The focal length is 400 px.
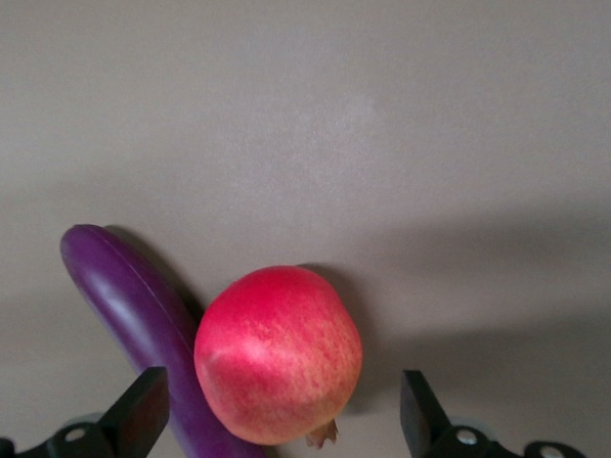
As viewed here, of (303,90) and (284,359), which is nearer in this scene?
(284,359)

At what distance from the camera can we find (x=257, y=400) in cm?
15.5

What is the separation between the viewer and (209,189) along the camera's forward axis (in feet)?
0.77

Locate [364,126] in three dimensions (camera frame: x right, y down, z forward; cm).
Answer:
(3.1, -5.4, 20.7)

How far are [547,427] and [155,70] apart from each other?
0.29 metres

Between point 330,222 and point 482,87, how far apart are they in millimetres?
101

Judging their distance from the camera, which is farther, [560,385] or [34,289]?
[34,289]

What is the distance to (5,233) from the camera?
11.01 inches

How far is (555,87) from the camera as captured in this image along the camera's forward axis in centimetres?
18.1

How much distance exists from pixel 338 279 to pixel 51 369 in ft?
0.72

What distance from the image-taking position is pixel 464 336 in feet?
0.66

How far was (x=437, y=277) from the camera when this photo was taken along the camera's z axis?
0.666 feet

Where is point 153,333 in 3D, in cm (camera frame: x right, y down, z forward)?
(-8.0, 5.5, 20.9)

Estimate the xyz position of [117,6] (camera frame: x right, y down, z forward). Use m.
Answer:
(-0.113, -0.134, 0.240)

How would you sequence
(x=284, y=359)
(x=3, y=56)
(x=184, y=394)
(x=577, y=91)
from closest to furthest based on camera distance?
(x=284, y=359) < (x=577, y=91) < (x=184, y=394) < (x=3, y=56)

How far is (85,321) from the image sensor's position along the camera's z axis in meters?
0.27

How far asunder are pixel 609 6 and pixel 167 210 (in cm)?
24.6

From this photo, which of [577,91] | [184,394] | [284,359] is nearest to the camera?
[284,359]

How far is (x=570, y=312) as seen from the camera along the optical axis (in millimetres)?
187

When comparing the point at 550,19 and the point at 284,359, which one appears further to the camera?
the point at 550,19

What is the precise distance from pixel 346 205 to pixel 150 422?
0.13m

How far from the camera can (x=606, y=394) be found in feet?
0.61

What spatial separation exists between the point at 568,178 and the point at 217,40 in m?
0.20
